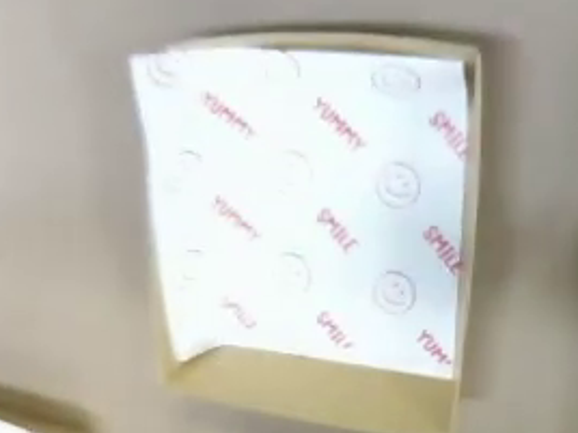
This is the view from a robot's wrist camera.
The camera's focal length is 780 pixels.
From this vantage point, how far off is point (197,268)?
It's about 0.326m away.

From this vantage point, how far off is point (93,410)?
It's about 0.389m away.

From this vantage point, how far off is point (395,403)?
It's about 0.302m away.

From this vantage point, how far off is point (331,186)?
It's about 0.304m away.

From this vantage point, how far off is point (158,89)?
It's about 0.297m away.

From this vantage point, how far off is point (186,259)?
It's about 0.323m away.

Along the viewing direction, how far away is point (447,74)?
0.271m from the camera.

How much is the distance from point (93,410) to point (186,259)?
About 0.120m apart.

